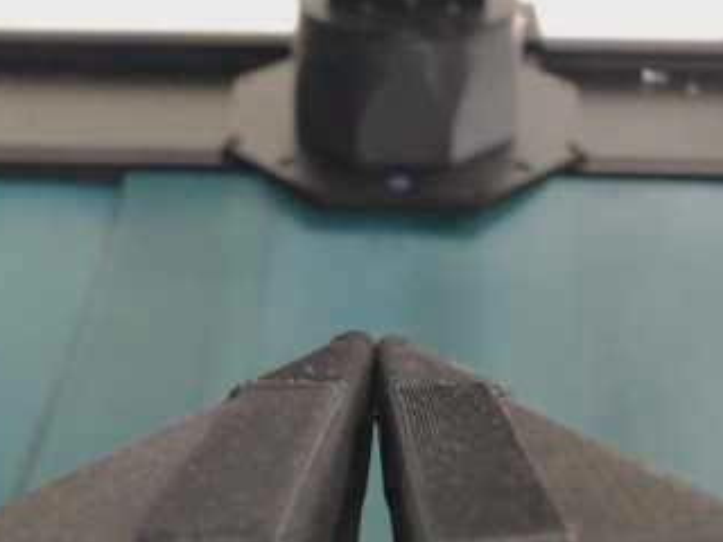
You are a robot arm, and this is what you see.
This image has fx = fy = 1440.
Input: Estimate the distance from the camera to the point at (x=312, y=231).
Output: Approximately 710 millimeters
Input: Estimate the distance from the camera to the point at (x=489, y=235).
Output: Approximately 709 millimeters
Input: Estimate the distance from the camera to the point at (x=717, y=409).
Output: Approximately 584 millimeters
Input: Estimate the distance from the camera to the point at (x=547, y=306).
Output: Approximately 651 millimeters
